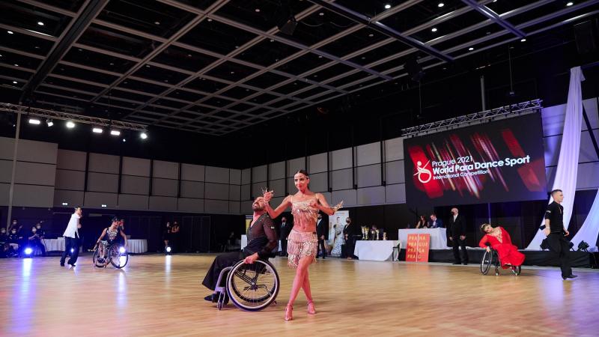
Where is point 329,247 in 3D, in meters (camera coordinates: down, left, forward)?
(3.35, -1.26, 18.89)

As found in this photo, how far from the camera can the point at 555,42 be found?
41.3 feet

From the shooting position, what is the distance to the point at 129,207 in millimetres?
21641

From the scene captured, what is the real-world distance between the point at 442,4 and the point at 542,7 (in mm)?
2437

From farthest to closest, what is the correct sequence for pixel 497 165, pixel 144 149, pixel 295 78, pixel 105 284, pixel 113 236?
1. pixel 144 149
2. pixel 295 78
3. pixel 497 165
4. pixel 113 236
5. pixel 105 284

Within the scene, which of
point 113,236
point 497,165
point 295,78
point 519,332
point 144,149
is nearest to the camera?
point 519,332

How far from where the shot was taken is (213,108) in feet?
63.8

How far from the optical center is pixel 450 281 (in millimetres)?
7730

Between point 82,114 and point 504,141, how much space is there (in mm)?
16746

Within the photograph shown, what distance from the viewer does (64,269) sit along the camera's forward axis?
1049cm

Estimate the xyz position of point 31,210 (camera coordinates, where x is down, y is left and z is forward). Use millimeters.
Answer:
(1742, 11251, 18656)

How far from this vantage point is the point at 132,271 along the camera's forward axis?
9938mm

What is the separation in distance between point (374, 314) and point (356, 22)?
9055 mm

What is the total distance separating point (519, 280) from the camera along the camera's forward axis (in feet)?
26.2

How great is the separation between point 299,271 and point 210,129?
64.9 ft

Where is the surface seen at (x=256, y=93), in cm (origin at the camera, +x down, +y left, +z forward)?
(-292, 169, 1742)

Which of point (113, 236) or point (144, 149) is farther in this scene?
point (144, 149)

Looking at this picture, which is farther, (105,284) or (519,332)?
(105,284)

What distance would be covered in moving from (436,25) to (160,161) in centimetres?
1586

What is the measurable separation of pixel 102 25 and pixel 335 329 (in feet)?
35.9

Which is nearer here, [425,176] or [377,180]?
[425,176]

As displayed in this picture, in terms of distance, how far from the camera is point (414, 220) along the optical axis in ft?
53.6

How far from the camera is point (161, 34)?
12.4 metres
